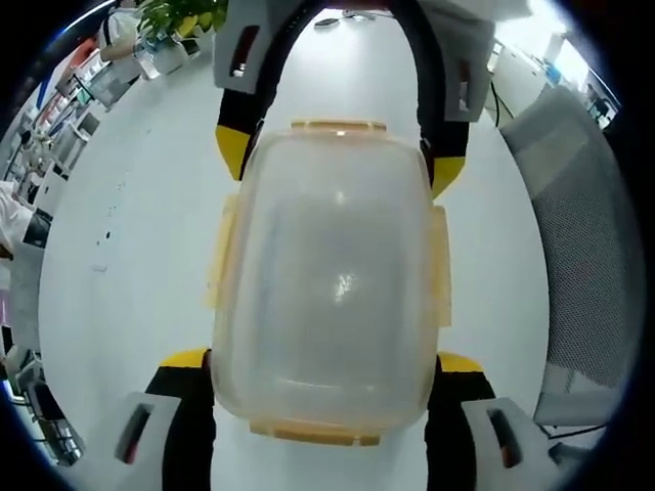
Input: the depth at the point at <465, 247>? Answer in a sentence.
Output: The depth is 17.0 cm.
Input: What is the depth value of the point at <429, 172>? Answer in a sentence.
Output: It's about 11.4 cm away.
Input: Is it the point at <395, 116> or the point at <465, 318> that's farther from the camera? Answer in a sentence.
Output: It would be the point at <395, 116>.
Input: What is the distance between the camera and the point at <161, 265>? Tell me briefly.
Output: Close to 18.1 cm.
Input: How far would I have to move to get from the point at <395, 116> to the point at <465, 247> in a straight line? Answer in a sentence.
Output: I'd say 17.6 cm.
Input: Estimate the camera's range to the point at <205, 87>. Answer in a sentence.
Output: The point at <205, 87> sits about 28.2 cm away.
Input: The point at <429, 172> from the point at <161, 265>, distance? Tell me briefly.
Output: Straight line: 25.3 cm.
